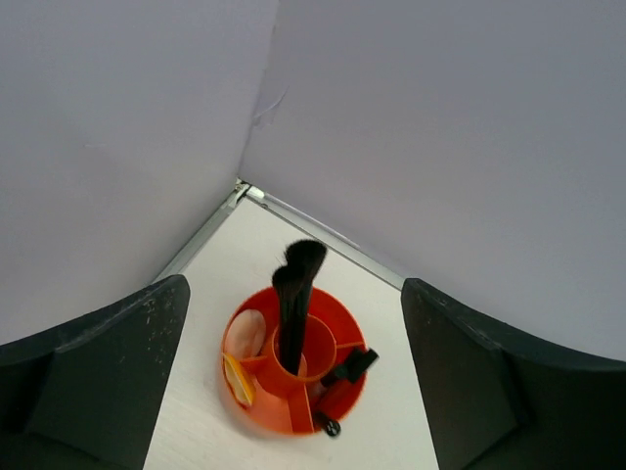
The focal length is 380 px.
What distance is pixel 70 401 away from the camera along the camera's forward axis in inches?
3.08

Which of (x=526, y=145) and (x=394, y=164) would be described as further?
(x=394, y=164)

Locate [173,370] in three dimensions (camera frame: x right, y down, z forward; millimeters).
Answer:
(-150, 143, 421)

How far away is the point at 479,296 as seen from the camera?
54.2 cm

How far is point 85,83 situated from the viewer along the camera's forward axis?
0.725 feet

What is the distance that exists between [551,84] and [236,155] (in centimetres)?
37.2

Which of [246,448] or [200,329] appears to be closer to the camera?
[246,448]

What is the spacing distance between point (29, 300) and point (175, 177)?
17.5 cm

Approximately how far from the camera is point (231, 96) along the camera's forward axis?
409mm

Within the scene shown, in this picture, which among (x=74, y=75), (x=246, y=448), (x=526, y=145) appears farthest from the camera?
(x=246, y=448)

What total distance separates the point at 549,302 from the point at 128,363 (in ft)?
1.72

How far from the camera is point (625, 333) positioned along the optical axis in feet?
1.52

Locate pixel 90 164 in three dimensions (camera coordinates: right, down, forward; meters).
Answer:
(-0.153, -0.054, 0.265)

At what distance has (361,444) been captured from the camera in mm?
435

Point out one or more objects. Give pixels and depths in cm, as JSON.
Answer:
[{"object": "pink compact", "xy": [245, 333], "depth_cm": 37.5}, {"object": "orange-white tube", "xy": [236, 380], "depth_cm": 33.6}, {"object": "orange round holder", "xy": [283, 416], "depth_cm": 36.6}, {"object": "metal strip", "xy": [323, 230], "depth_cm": 58.7}]

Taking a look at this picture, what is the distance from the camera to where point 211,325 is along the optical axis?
1.500 ft

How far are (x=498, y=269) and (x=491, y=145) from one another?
0.18m

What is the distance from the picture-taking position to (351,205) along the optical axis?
0.53 meters
